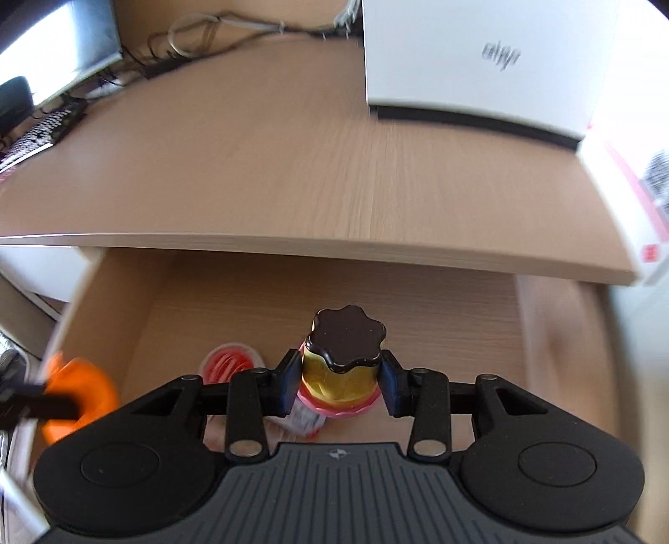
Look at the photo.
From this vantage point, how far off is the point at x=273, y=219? It's about 5.9 inches away.
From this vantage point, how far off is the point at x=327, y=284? It's about 10.7 inches away.
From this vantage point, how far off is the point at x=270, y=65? It's about 12.3 inches away.
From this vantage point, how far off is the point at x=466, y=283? It's about 10.4 inches away.
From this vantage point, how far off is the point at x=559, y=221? It's about 5.4 inches away.
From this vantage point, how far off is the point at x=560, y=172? It's about 6.3 inches away.
